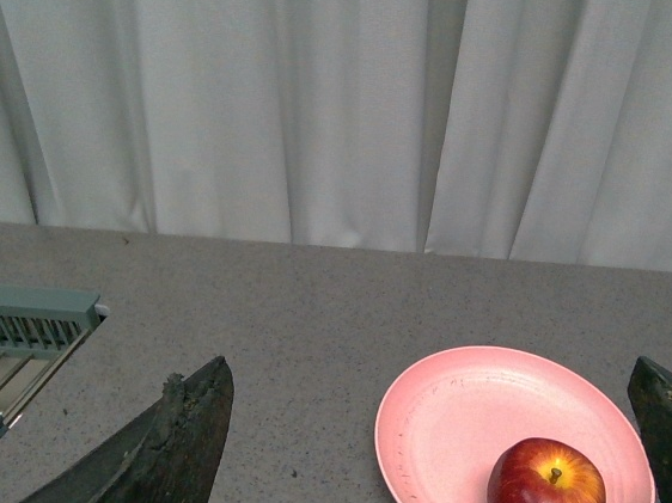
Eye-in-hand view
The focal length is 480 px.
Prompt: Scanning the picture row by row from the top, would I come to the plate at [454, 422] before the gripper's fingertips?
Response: no

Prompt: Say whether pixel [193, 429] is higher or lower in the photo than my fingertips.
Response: lower

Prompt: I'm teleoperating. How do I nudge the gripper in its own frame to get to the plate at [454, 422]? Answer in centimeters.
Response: 5.7 cm to the right; 26.1 cm down; 23.7 cm forward

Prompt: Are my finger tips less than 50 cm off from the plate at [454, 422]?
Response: yes

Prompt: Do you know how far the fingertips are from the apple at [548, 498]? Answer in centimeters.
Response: approx. 25.2 cm

